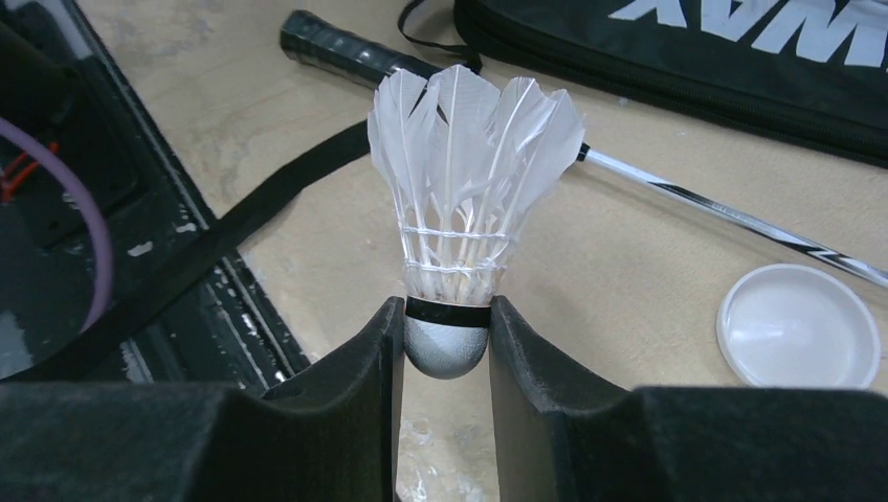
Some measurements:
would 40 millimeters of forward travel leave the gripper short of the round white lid no
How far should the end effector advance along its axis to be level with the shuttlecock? 13 millimeters
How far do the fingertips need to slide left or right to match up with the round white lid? right by 165 millimeters
